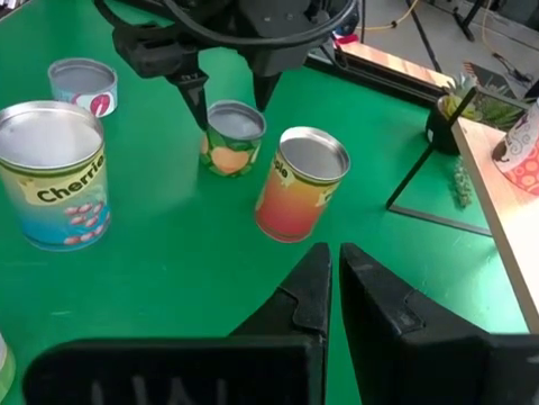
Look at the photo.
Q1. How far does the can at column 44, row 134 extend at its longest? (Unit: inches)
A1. 4 in

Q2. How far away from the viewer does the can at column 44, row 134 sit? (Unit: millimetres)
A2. 245 mm

